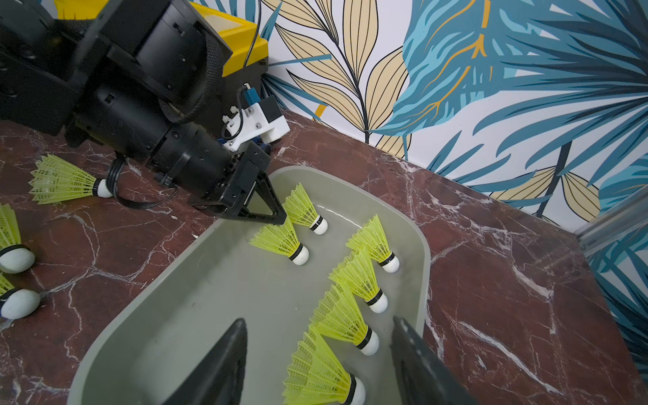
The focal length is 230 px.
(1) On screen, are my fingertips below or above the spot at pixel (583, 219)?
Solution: below
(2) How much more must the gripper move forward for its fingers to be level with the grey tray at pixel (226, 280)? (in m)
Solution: 0.158 metres
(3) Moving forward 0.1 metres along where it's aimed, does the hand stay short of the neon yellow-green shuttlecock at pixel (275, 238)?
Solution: yes
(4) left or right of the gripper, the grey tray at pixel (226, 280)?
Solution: left
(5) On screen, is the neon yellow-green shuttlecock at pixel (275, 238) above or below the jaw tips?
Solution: above
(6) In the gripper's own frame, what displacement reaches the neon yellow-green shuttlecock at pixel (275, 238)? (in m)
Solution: left 0.060 metres, down 0.092 metres and forward 0.189 metres
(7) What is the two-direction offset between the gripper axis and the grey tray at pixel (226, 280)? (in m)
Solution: left 0.122 metres and down 0.132 metres
